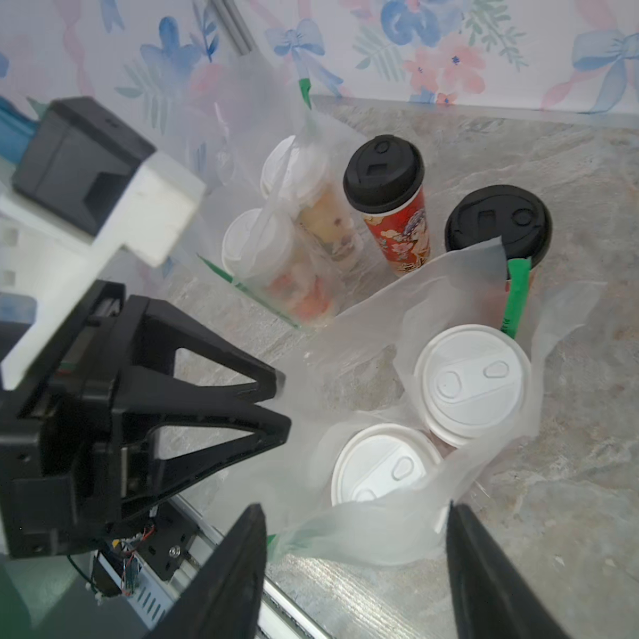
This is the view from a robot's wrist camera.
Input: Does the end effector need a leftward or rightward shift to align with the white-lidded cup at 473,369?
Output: right
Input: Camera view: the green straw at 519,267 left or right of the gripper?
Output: right
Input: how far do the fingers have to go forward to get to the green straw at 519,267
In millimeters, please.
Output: 161
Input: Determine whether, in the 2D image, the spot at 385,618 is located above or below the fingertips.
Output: below
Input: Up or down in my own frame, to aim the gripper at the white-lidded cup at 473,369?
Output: down
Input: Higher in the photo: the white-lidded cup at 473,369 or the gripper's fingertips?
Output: the white-lidded cup at 473,369
